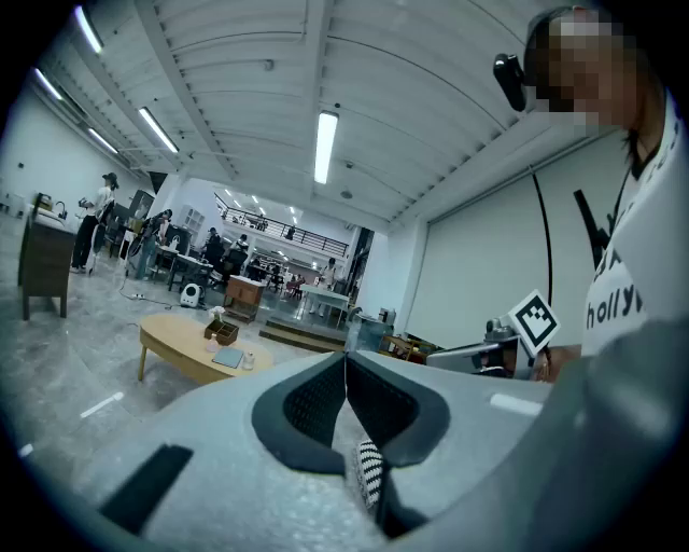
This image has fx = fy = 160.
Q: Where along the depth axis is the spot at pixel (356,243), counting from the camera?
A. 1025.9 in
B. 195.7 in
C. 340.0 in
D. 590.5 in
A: B
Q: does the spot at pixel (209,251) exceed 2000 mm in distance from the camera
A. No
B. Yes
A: B
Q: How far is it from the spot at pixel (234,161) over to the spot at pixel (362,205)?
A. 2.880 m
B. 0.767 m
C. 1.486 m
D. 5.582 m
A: A
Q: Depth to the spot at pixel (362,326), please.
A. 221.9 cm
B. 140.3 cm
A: A
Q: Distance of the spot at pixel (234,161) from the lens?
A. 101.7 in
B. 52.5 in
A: A
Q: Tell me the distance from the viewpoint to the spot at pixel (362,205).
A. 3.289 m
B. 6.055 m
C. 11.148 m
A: A
